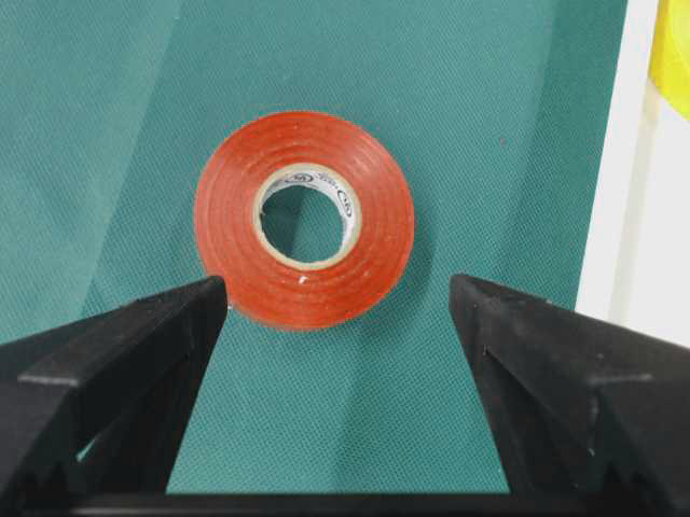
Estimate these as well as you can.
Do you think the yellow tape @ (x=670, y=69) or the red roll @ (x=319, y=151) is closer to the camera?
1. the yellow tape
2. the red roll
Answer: 2.
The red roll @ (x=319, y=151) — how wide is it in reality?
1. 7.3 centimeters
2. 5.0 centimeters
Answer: 1.
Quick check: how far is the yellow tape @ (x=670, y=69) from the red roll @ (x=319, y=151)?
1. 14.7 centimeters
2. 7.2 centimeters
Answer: 1.
